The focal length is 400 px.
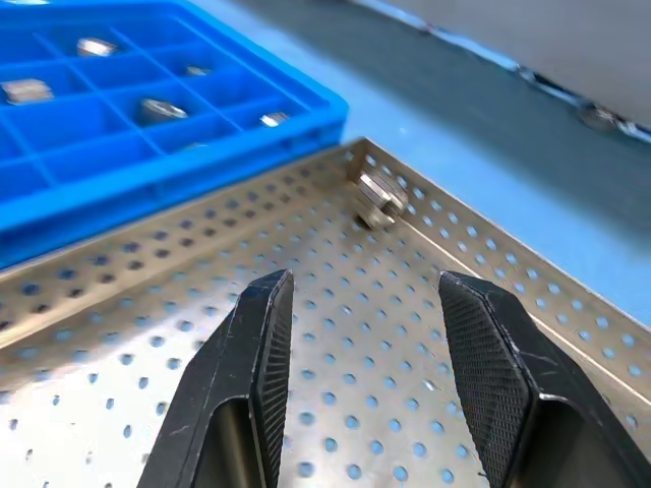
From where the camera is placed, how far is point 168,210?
7.78 inches

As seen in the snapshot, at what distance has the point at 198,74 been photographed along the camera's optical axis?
30.1 cm

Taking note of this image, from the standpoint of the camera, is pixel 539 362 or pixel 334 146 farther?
pixel 334 146

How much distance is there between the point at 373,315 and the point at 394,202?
8.9 centimetres

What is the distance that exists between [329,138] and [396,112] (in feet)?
0.50

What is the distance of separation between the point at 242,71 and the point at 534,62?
1.350 feet

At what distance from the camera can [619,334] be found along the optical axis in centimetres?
21.7

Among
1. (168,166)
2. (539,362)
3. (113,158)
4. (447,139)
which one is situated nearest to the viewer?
(539,362)

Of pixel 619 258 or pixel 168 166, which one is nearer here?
pixel 168 166

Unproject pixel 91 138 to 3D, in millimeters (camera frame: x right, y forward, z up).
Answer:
(-152, 261, 73)

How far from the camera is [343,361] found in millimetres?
197

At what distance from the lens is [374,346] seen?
0.21 m

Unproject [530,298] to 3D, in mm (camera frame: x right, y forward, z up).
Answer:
(126, 243, -29)

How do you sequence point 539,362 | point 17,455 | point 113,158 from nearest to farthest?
point 539,362
point 17,455
point 113,158

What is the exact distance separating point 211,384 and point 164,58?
33.1 centimetres

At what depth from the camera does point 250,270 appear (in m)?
0.22

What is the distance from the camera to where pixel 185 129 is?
10.11 inches

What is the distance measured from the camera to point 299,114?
0.29 meters

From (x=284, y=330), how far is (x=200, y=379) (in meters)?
0.02

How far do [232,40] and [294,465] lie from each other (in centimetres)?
30.1

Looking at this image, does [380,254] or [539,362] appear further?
[380,254]

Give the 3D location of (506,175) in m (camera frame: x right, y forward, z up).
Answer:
(0.161, 0.350, 0.065)

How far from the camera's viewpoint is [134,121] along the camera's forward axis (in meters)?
0.27
